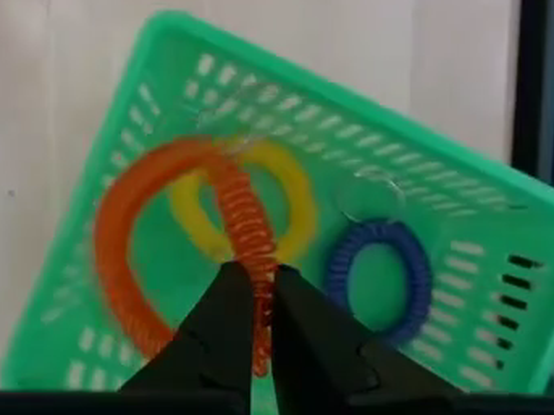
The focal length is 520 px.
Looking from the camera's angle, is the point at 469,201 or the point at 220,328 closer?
the point at 220,328

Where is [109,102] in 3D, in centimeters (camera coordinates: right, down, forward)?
(-5.7, -3.6, 17.1)

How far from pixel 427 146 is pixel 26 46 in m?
0.129

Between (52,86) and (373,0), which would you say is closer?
(52,86)

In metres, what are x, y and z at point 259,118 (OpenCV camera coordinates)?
(-0.006, -0.028, 0.165)

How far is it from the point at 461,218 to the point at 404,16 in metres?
0.077

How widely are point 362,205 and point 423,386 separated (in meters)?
0.123

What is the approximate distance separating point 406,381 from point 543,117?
0.188m

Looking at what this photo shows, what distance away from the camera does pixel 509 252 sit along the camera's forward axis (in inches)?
7.10

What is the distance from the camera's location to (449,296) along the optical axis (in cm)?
19.7

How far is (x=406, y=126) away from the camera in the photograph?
14.2 centimetres

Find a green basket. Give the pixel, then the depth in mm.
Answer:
(360, 209), 184 mm

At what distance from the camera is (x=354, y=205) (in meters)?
0.183

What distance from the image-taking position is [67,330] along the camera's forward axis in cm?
16.6

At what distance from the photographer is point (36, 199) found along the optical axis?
6.54 inches

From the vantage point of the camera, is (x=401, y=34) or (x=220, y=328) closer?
(x=220, y=328)

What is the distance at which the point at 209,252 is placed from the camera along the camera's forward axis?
16.6 centimetres

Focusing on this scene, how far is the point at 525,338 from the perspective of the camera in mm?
173
